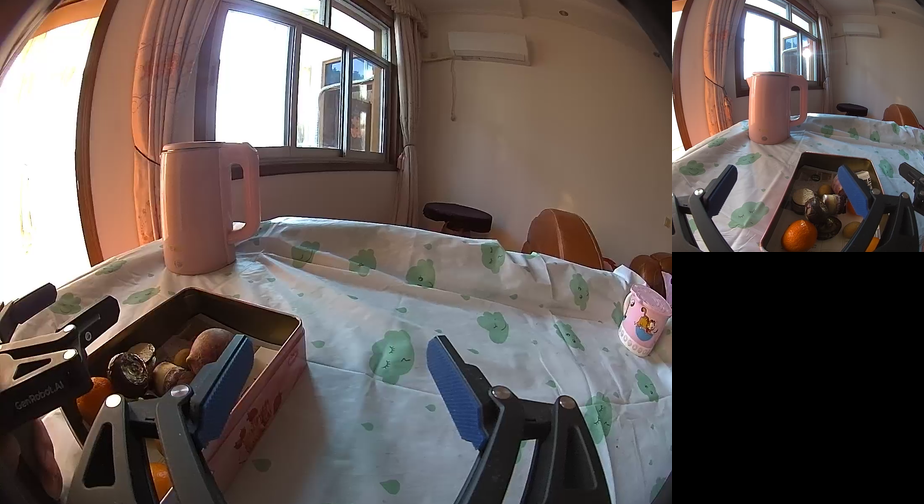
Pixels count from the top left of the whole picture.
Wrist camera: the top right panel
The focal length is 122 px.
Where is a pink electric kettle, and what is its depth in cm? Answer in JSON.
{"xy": [770, 108], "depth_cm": 34.3}
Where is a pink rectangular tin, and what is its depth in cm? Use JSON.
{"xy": [779, 208], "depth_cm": 12.8}
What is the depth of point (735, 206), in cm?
15.9
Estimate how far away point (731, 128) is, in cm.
42.5
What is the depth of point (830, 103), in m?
2.278
